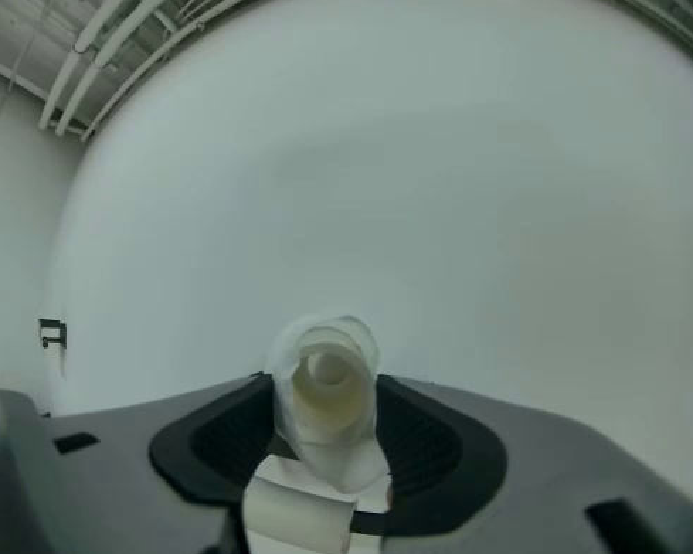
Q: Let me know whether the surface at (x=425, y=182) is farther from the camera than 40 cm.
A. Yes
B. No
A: B
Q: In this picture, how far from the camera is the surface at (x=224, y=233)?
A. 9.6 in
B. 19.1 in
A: A
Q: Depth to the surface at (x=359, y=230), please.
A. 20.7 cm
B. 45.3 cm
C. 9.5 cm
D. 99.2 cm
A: A
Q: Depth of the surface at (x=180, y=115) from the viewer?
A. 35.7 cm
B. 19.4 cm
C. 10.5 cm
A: A
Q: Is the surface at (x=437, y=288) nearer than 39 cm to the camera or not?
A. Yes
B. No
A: A
